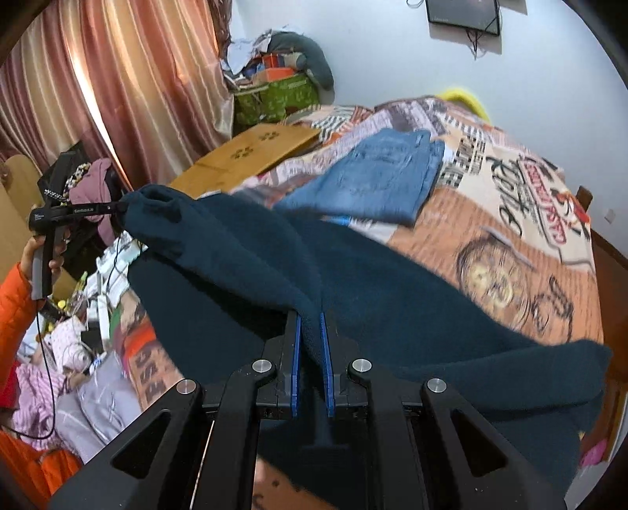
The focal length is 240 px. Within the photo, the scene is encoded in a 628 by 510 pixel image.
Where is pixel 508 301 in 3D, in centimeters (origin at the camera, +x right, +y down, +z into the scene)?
(25.2, 5.2, 22.1)

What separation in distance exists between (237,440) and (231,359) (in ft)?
0.492

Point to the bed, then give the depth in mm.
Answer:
(510, 243), 261 mm

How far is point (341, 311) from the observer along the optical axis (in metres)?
0.203

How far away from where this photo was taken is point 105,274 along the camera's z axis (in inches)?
23.90

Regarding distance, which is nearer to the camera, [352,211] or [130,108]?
[352,211]

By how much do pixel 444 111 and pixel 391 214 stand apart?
0.520 m

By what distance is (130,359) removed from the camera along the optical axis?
0.208 m

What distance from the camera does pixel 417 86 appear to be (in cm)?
105.7

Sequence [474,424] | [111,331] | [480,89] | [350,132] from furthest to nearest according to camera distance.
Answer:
[480,89]
[350,132]
[111,331]
[474,424]

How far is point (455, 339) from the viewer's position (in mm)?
170

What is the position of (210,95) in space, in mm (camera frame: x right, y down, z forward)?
(-677, -1166, 1322)

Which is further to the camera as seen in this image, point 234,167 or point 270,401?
point 234,167

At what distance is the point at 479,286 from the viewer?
23.4cm

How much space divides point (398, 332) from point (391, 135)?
0.431 metres

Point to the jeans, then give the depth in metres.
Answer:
(377, 173), 0.363 metres

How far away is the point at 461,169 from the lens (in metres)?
0.407

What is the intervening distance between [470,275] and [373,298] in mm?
143

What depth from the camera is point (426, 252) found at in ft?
0.869
